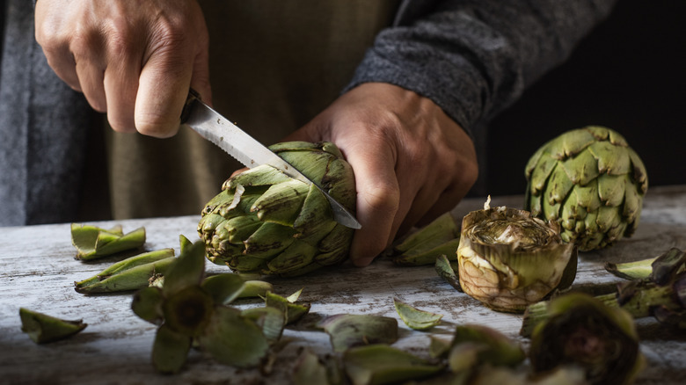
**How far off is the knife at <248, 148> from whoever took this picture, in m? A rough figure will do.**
0.45

